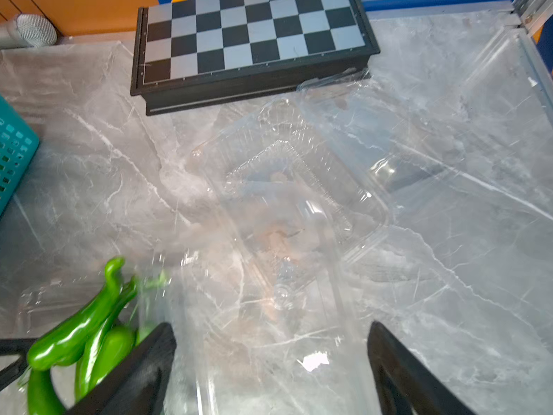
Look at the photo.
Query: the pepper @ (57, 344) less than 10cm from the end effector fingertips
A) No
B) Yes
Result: A)
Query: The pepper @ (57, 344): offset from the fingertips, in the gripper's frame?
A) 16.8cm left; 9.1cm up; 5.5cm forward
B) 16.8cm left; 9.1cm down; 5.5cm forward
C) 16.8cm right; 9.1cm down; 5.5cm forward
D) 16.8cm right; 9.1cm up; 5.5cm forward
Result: B)
